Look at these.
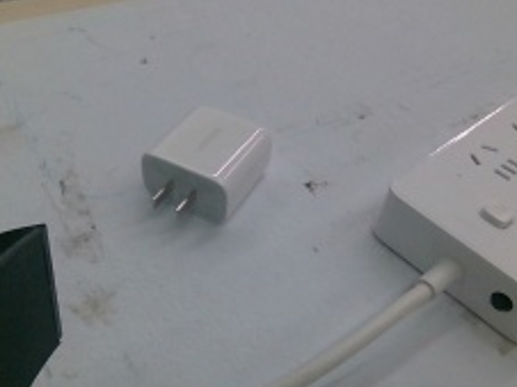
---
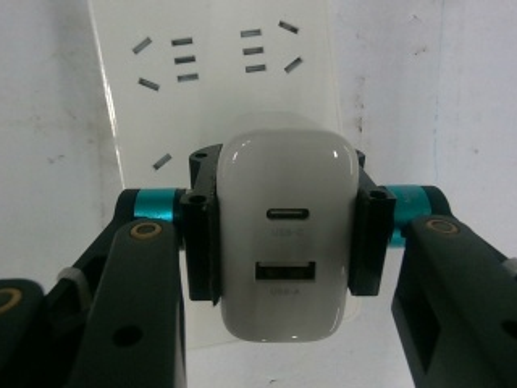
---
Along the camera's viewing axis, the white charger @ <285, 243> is 75 millimeters out.
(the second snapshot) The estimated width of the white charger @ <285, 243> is 29 millimeters.
